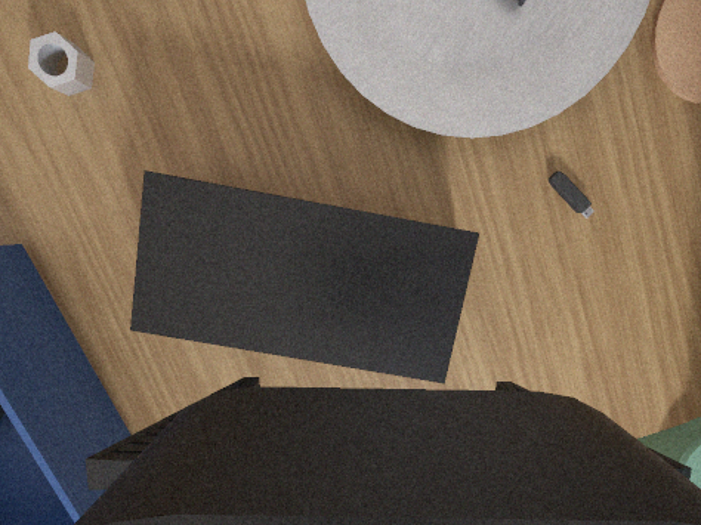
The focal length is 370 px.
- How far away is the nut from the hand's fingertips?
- roughly 325 mm
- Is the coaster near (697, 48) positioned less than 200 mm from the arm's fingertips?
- No
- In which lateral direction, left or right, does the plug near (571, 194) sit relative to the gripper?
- Easy: right.
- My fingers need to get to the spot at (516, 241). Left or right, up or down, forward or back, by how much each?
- The spot at (516, 241) is 119 mm to the right, 52 mm up and 150 mm forward.
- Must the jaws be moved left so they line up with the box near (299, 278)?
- Yes
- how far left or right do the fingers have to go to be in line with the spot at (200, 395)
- Maybe 143 mm to the left.
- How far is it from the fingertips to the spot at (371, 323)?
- 93 mm in a straight line.
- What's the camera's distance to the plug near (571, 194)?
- Roughly 280 mm.
